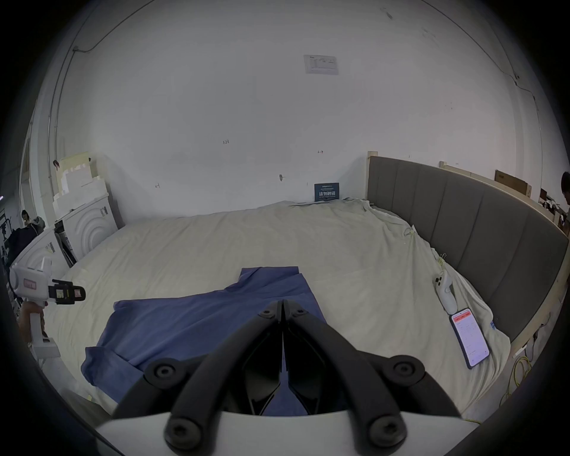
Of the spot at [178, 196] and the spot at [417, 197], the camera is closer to the spot at [417, 197].
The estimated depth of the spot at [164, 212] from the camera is 1148mm.
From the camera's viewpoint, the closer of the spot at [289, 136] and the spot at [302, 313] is the spot at [302, 313].
